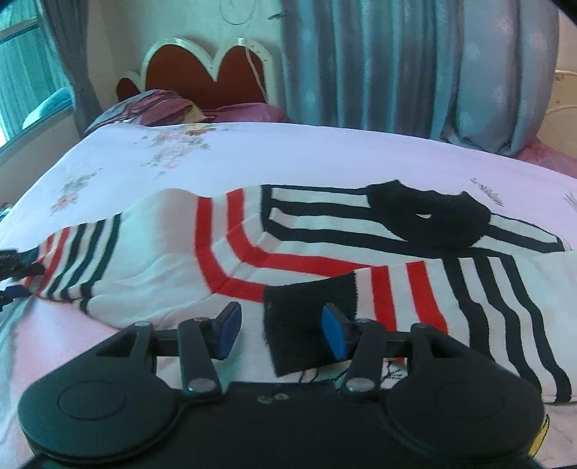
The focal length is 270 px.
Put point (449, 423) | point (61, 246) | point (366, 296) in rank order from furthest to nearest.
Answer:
point (61, 246) > point (366, 296) > point (449, 423)

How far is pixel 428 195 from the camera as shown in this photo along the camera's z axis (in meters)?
0.28

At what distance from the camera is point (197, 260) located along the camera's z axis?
24.6 centimetres

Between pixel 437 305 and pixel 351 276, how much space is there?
7.4 centimetres

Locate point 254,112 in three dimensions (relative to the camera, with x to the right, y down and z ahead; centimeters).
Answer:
(-16.6, -75.4, 138.4)

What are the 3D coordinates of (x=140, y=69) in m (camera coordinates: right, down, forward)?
(-1.077, -1.329, 1.484)

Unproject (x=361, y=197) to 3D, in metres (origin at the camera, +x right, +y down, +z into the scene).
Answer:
(0.087, -0.054, 0.290)

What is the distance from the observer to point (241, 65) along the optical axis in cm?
131.4

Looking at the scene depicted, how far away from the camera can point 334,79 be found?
121.4 cm

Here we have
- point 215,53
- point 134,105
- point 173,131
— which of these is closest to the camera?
point 173,131

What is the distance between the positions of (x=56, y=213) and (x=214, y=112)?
1.36m

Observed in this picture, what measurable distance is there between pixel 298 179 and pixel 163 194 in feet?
0.54

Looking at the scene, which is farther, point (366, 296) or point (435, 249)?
point (435, 249)

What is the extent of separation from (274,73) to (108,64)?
1487 millimetres

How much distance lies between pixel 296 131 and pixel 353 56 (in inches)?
40.39

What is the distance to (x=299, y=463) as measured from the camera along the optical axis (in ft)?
0.12

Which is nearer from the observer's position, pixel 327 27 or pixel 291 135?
pixel 291 135

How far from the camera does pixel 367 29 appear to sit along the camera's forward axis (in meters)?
0.94

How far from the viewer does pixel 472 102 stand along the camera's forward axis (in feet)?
3.02

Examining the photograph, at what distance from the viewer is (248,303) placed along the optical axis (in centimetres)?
21.0

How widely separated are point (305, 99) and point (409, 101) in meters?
0.57

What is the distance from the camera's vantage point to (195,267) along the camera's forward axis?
0.24m

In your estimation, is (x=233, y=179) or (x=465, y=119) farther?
(x=465, y=119)
